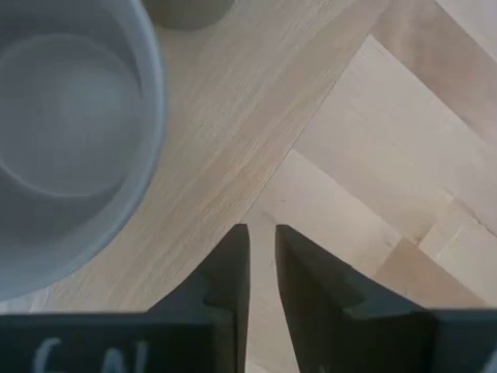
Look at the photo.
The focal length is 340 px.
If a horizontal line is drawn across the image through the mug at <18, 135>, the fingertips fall below it.
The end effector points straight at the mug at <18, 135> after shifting 4.7 inches to the left and 0.8 inches up.
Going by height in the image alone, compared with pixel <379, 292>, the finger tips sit higher.
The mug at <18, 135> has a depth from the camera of 6.5 inches.
